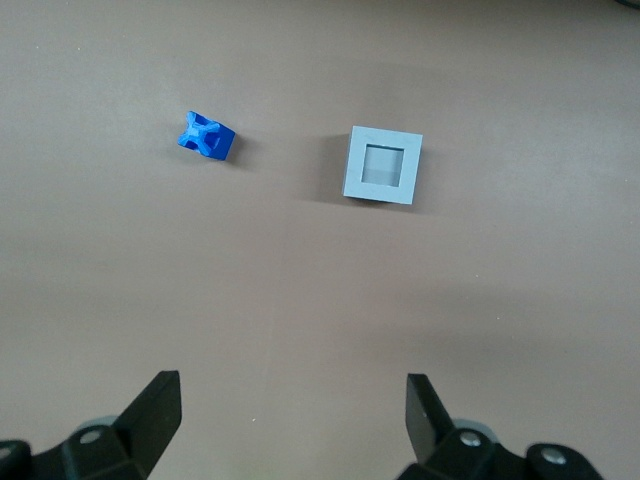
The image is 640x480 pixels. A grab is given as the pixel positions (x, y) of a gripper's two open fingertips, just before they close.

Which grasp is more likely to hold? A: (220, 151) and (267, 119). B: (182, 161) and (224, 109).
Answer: B

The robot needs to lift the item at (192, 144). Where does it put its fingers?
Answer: [[195, 167], [215, 104]]

